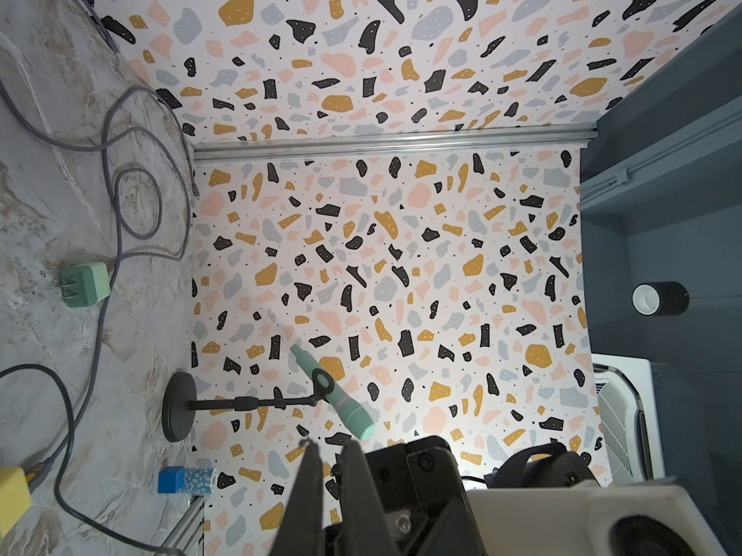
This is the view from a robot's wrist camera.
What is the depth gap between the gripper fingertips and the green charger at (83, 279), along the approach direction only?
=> 25.8 cm
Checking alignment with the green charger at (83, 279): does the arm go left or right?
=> Left
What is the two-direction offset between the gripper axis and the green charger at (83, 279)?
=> Left 26.8 cm / down 8.2 cm
